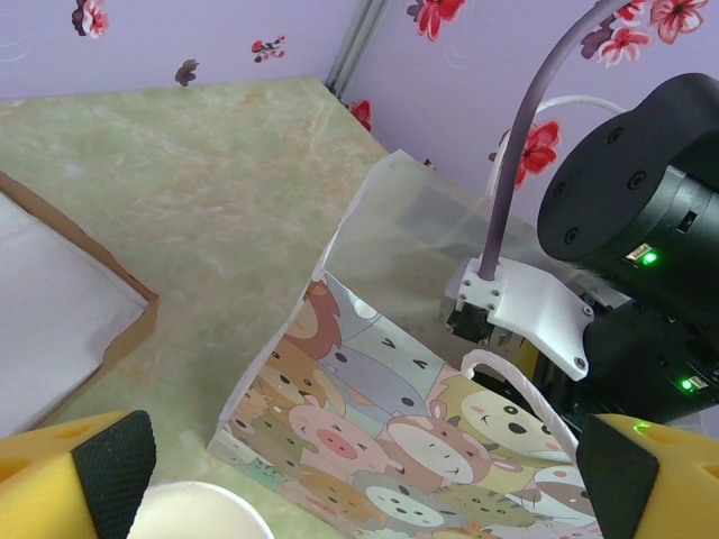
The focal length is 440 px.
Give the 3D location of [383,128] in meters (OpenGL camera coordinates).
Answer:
(0.046, 0.268, -0.839)

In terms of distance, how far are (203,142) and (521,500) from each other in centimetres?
54.0

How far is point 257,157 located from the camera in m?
0.609

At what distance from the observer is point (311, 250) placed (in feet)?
1.803

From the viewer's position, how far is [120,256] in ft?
1.424

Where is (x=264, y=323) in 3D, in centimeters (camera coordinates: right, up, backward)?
(-9.9, -5.7, -46.0)

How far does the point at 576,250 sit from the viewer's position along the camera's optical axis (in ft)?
0.486

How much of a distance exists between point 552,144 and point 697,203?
586 mm

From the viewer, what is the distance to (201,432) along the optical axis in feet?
1.222

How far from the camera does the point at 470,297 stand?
21.8 centimetres

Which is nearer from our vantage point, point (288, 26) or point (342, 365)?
point (342, 365)

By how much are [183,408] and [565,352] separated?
1.020 feet

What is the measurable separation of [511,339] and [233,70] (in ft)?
2.002

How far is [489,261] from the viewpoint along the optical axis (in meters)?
0.207

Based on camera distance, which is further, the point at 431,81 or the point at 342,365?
the point at 431,81

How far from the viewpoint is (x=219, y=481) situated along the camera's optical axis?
35.7 cm

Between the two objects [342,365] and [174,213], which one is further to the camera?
[174,213]
